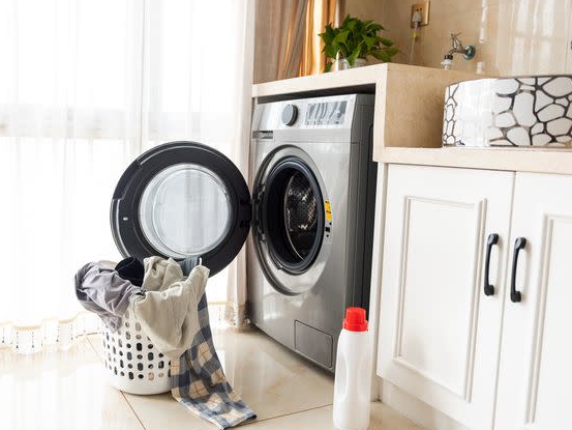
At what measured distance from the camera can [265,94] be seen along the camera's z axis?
2.44 meters

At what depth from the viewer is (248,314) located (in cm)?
260

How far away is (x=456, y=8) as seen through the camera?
251 cm

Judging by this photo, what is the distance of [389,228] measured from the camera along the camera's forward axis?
5.93 feet

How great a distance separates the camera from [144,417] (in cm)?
174

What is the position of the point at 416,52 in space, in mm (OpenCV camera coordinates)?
(636, -792, 2762)

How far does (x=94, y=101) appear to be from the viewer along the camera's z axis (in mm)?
2259

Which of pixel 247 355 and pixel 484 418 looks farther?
pixel 247 355

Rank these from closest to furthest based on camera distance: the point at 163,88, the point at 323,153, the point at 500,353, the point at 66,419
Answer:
the point at 500,353
the point at 66,419
the point at 323,153
the point at 163,88

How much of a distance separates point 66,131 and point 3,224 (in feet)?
1.42

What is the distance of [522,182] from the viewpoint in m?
1.39

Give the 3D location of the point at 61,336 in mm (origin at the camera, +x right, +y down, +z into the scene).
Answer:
(-909, 490, 2260)

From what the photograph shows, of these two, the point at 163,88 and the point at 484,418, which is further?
the point at 163,88

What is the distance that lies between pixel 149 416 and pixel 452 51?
74.4 inches

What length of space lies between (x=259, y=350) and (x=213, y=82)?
1.18 meters

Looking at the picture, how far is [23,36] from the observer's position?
2.10 metres

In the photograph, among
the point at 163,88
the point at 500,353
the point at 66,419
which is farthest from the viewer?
the point at 163,88

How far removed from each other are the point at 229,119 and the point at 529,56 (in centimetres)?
126

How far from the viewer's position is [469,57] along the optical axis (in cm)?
245

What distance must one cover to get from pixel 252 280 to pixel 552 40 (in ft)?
5.02

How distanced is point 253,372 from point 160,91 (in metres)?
1.21

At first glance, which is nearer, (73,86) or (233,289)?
(73,86)

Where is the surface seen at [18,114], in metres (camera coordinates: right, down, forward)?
(-1.01, -0.38, 2.10)
